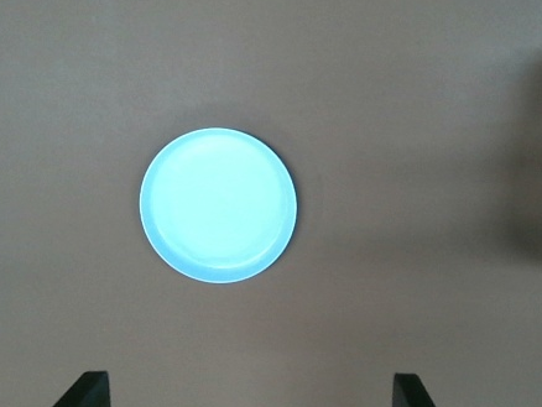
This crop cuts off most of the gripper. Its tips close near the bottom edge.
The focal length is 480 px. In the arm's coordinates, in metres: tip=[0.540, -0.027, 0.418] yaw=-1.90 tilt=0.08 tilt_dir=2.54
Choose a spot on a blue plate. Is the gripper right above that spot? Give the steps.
Blue plate: pixel (218, 196)
Where the gripper would land: (280, 214)
Error right in the image ≈ -0.074 m
Error up in the image ≈ 0.022 m
Image right, in the arm's axes = (cos(yaw), sin(yaw)) = (cos(-1.90), sin(-1.90)) = (-0.323, -0.946)
Image up, in the arm's axes = (-sin(yaw), cos(yaw)) = (0.946, -0.323)
Move = error right * image right + error up * image up = -0.074 * (-0.323, -0.946) + 0.022 * (0.946, -0.323) = (0.045, 0.063) m
New position = tip + move = (0.540, -0.027) + (0.045, 0.063) = (0.585, 0.036) m
Distance to move = sqrt(0.045^2 + 0.063^2) = 0.077 m
Lined up (within 0.02 m)? 0.077 >= 0.02, so no
